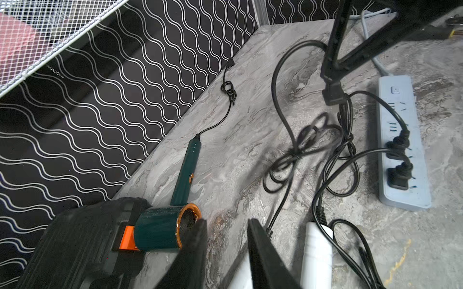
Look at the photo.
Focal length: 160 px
If the gripper moved a little to the right in this view, would it get closer to the power strip at (394, 86)?
(A) no
(B) yes
-> B
From the camera's view, to catch the dark green blow dryer at (164, 225) before it topples sideways into the plug at (399, 175), put the support on its right or left side?
(A) left
(B) right
-> B
If this photo were mirrored left-to-right, would the power strip at (394, 86) appear on the right or left of the dark green blow dryer at (164, 225)?
(A) right
(B) left
-> B
Within the frame, could more equal-width items be lined up side by side to the right of the plug at (399, 175) than to its left?
(A) yes
(B) no
-> B
With a dark bar growing down from the image's top, would the plug at (399, 175) stay uncovered longer than the dark green blow dryer at (164, 225)?
(A) no
(B) yes
-> A
